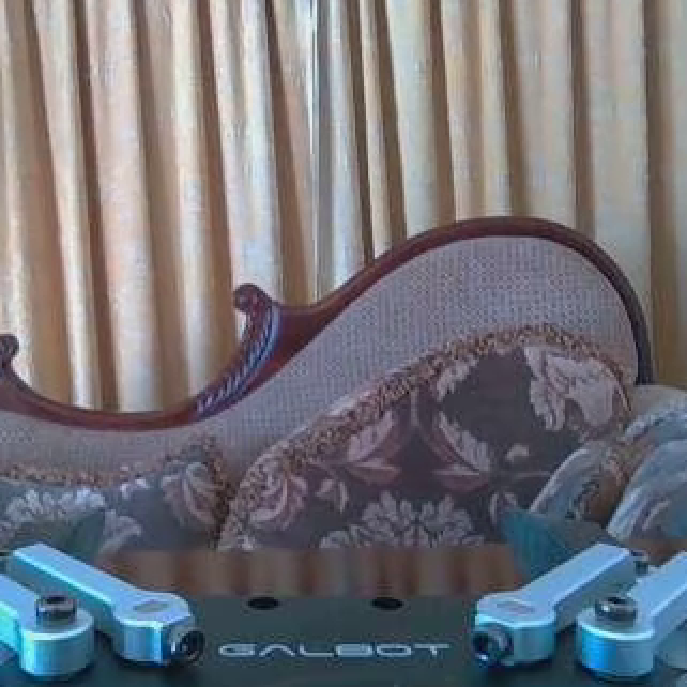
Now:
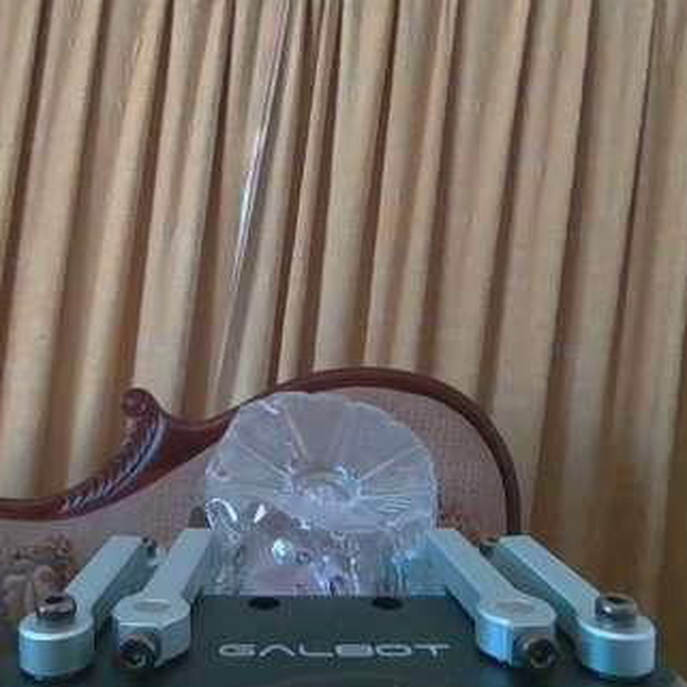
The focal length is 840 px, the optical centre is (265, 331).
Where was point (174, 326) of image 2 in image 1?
[263, 224]
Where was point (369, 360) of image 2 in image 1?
[462, 217]
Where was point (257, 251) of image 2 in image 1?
[330, 134]
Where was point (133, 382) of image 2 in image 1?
[236, 283]
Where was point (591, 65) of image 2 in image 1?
out of view
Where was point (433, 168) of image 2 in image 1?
[493, 11]
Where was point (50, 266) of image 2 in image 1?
[131, 190]
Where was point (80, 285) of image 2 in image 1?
[164, 203]
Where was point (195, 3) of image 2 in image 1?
out of view
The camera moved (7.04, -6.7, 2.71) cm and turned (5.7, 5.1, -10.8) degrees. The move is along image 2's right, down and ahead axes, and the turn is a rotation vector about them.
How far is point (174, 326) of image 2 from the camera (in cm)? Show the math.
Match in image 1: (263, 224)
Lens distortion: small
With the camera's turn undone = (263, 224) rotated by (-5.7, -5.1, 10.8) degrees = (201, 302)
Disparity in x = 201 - 174 = 27 px
Pixels from centre = 201 - 265 = -64 px
Depth = (focal length * move right - pixels from centre * move ahead) / disparity = (840 * 7.04 - (-64) * 2.71) / 27 = (5913.6 - (-173.44)) / 27 = 6087.04 / 27 = 225.4 cm
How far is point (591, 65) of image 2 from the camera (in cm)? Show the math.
Match in image 1: out of view, so can't triangulate
Estimated depth: about 233.8 cm
